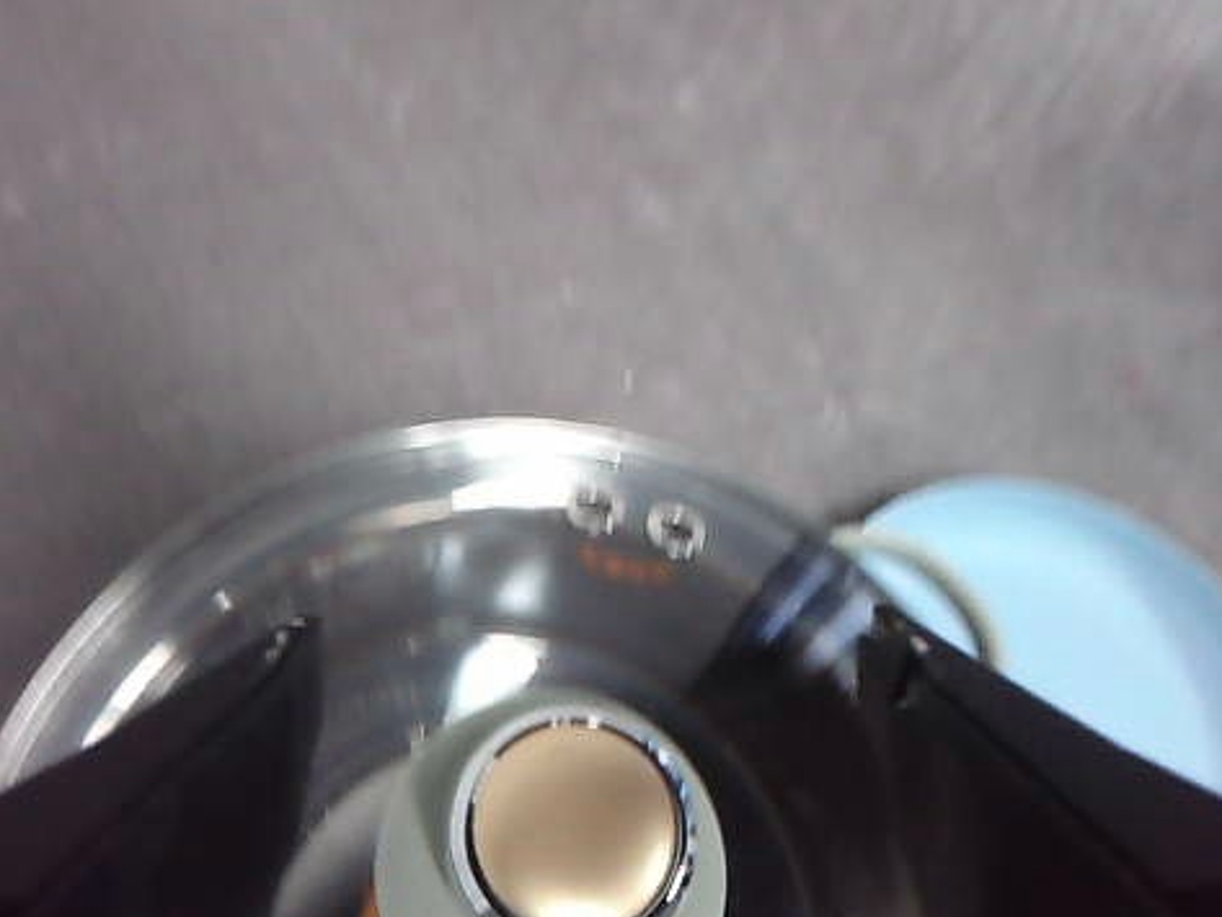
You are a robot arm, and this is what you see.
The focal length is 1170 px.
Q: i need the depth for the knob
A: Looks like 21 cm.
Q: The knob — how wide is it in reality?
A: Around 4 cm, I'd say.
